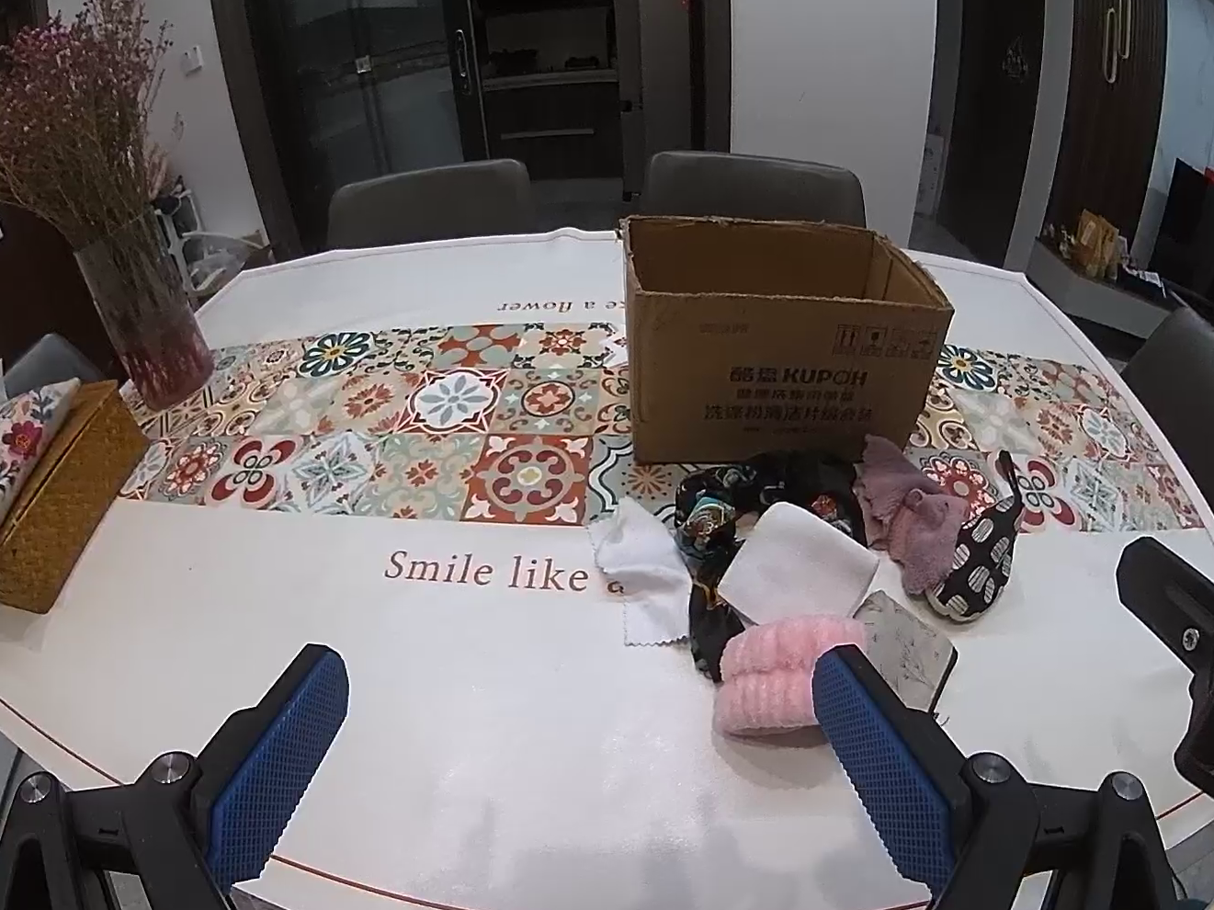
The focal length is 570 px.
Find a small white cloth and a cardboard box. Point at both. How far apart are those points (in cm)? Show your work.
Small white cloth: pixel (634, 546), depth ~ 38.2 cm
Cardboard box: pixel (767, 335), depth ~ 35.1 cm
Gap in the image plane ~ 16.6 cm
Depth gap = 38.2 - 35.1 = 3.1 cm
Total distance = sqrt(gap in the image plane**2 + depth gap**2) = sqrt(16.6**2 + 3.1**2) = 16.9 cm
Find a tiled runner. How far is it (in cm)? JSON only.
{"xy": [466, 422], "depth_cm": 50.8}
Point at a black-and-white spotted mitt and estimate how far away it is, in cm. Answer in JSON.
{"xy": [977, 579], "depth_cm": 30.2}
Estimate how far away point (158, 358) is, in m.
0.56
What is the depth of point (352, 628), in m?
0.36
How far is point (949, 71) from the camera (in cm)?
228.5
